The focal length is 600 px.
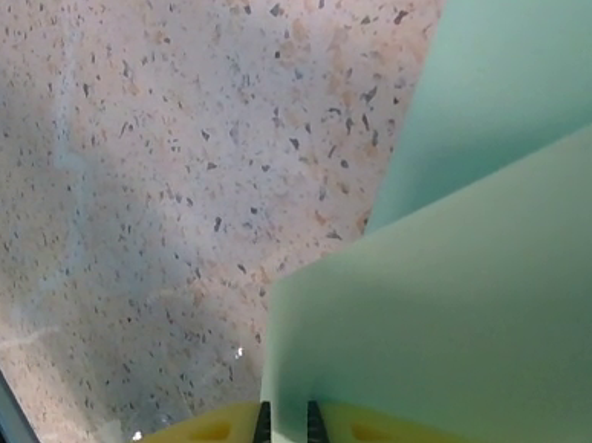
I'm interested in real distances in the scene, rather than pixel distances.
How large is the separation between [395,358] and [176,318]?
3.94 inches

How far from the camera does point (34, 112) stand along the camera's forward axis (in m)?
0.220

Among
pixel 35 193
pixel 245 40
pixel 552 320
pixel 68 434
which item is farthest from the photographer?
pixel 68 434

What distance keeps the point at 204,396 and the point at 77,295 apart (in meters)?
0.080

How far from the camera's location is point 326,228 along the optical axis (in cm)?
12.1

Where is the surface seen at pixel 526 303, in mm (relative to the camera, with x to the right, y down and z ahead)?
(30, 10, 78)

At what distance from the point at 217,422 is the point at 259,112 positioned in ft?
0.230

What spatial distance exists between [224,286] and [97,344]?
0.298 feet

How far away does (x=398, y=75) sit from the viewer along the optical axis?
0.101 metres

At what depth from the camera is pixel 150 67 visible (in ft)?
0.514

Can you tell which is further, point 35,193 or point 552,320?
point 35,193

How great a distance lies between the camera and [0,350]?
12.41 inches

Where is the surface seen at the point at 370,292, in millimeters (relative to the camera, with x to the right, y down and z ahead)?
(10, 10, 84)

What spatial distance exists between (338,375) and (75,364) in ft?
0.583

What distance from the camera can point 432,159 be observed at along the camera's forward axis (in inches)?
3.86

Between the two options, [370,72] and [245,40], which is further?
[245,40]

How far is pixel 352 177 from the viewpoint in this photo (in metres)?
0.113

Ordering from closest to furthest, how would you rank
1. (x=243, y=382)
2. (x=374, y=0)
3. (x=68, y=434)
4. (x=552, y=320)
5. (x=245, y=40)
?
(x=552, y=320) → (x=374, y=0) → (x=245, y=40) → (x=243, y=382) → (x=68, y=434)

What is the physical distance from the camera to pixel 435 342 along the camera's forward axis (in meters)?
0.081

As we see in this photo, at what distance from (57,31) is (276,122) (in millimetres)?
109

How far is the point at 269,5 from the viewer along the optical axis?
0.120m

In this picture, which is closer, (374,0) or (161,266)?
(374,0)

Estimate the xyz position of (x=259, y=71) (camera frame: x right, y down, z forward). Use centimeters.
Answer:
(-0.8, -3.2, 12.6)
